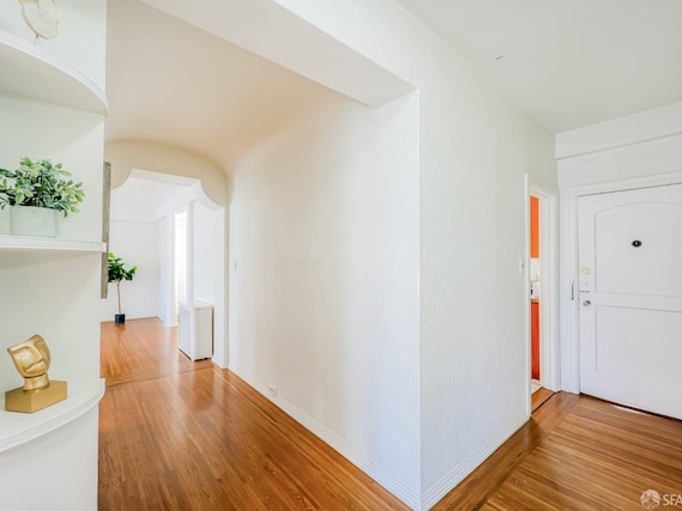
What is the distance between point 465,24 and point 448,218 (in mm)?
1053

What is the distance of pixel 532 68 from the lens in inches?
82.7

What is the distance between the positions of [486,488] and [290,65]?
102 inches

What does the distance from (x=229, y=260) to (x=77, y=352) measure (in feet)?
9.68

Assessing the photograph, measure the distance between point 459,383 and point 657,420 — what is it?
6.86ft

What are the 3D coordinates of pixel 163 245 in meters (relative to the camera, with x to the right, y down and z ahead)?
(-4.18, -0.23, 7.39)

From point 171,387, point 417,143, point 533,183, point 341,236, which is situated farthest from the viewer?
point 171,387

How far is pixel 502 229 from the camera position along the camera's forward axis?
2371mm

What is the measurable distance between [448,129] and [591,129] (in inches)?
80.8

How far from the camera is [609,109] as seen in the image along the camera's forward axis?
2.68m

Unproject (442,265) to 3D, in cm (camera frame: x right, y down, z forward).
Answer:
(60, 6, 186)

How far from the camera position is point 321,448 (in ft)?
7.46

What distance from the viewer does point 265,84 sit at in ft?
7.30

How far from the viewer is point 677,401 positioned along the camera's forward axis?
8.66 feet

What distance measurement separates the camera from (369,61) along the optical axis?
149 centimetres

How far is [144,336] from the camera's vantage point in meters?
5.64

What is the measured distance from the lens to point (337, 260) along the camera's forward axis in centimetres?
227

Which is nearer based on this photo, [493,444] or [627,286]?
[493,444]

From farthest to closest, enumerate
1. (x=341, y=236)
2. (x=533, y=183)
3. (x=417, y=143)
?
(x=533, y=183) > (x=341, y=236) > (x=417, y=143)

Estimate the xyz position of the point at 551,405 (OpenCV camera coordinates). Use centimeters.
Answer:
(196, 139, 295)

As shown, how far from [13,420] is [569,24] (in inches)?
111

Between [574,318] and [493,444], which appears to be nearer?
[493,444]
